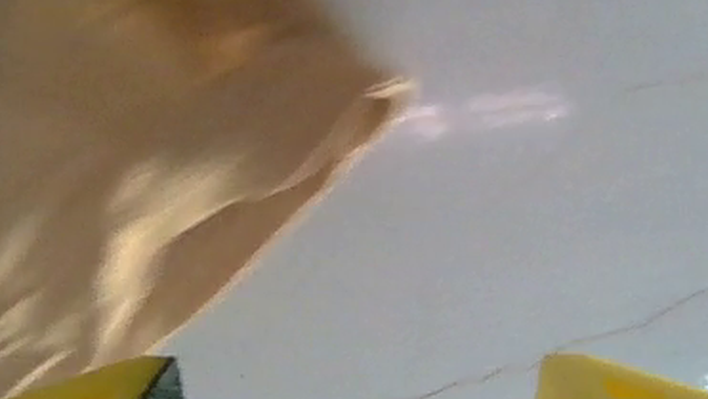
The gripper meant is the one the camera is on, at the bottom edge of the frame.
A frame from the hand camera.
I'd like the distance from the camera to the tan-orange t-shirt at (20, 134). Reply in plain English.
From the lens, the tan-orange t-shirt at (20, 134) is about 13.0 centimetres away.
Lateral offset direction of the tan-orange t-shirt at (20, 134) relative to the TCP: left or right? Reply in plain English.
With the gripper as reference, the tan-orange t-shirt at (20, 134) sits to the left.
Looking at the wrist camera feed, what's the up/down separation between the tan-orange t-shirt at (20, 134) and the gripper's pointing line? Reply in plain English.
In the gripper's frame, the tan-orange t-shirt at (20, 134)'s up/down displacement from the approach line is 1.2 centimetres up.
